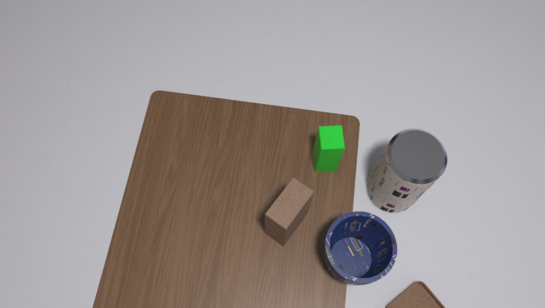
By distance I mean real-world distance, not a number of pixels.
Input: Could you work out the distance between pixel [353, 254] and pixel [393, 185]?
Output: 11.1 cm
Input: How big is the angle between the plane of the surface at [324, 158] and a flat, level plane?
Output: 90°
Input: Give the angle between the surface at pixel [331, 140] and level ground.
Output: 0°
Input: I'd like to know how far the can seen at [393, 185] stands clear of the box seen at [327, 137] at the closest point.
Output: 4.3 cm
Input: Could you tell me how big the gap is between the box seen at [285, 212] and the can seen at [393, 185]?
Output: 8.3 cm
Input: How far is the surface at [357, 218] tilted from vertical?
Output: 3°
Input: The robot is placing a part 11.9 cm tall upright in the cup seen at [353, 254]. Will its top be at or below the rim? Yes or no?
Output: no
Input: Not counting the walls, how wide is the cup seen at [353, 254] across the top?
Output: 6.9 cm
